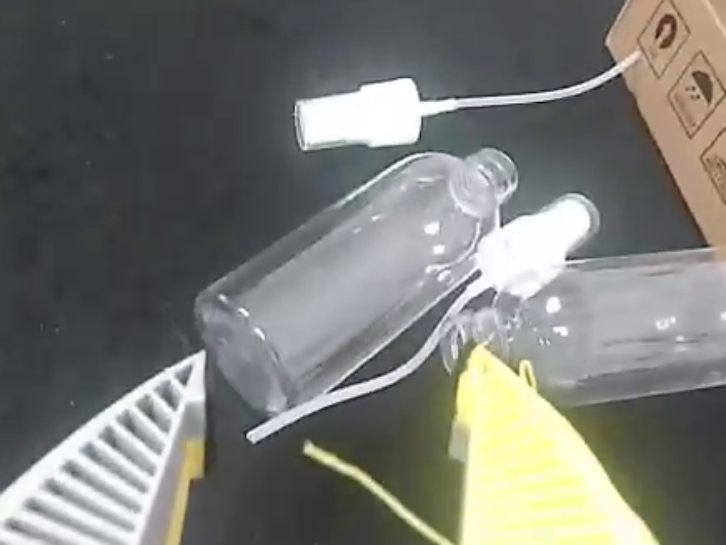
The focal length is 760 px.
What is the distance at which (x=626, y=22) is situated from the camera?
0.330m

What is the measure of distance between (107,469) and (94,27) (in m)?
0.228

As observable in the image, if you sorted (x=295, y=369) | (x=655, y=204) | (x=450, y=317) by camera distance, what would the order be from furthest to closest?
(x=655, y=204) > (x=450, y=317) > (x=295, y=369)

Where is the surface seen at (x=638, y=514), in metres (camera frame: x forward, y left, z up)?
(0.219, -0.076, -0.067)

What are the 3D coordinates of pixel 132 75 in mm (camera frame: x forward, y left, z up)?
(272, 85, 72)

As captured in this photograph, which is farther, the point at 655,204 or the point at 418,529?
the point at 655,204

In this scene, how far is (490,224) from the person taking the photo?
9.23 inches

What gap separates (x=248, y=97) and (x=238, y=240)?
0.214 feet

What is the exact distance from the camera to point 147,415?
0.116 metres

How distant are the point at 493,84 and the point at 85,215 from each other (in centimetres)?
16.9

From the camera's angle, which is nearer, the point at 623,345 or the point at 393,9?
the point at 623,345

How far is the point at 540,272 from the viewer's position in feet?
0.756

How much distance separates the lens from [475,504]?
0.101m

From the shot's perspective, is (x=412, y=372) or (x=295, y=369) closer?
(x=295, y=369)

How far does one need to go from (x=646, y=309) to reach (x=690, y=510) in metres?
0.059

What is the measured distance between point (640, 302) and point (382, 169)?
0.321 feet

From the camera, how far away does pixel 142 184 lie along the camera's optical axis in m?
0.246

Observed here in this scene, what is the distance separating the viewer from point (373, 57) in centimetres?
30.4

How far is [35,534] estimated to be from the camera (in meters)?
0.087

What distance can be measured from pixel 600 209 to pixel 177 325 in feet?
0.526

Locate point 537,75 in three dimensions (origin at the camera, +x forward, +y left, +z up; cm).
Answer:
(31.9, -7.1, 8.1)

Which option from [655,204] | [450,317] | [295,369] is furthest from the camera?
[655,204]

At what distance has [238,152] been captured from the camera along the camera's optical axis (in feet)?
0.859
